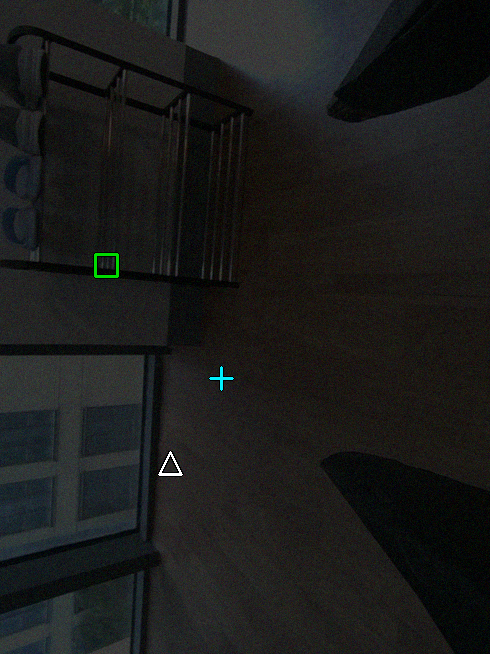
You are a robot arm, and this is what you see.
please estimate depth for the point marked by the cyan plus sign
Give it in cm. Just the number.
124.5
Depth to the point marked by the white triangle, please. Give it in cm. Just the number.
158.9
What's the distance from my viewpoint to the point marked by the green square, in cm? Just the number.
114.4
